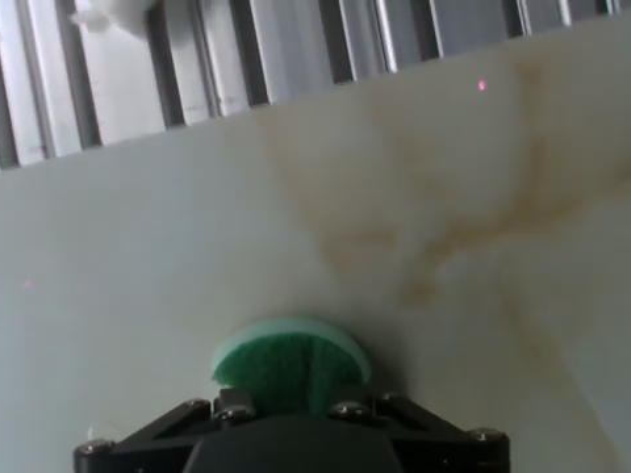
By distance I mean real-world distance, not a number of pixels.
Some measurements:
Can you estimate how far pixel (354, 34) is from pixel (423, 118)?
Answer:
Roughly 5.0cm.
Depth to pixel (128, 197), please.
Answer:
Roughly 27.1cm.
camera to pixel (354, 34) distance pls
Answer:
Roughly 27.0cm.
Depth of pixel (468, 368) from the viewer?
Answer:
Roughly 26.8cm.
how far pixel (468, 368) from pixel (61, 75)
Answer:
Roughly 22.9cm.
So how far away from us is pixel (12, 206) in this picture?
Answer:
Roughly 27.3cm.
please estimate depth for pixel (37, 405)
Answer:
Roughly 27.2cm.
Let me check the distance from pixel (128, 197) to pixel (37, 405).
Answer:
Roughly 10.4cm.
